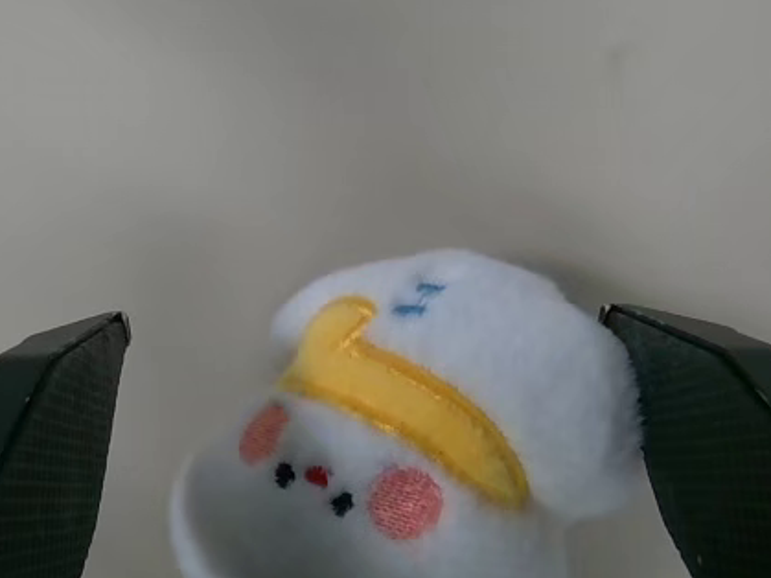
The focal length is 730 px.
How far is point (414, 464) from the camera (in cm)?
9.7
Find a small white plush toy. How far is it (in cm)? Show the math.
Pixel: (368, 532)
Opposite edges: (242, 424), (565, 562)
Apparent span = √((565 - 242)² + (562 - 424)²) = 351 px
True span ≈ 5.0 cm
Distance = focal length × true span / apparent span = 730 × 5.0 / 351 = 10.4 cm
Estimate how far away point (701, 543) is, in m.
0.080
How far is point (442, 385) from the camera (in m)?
0.101
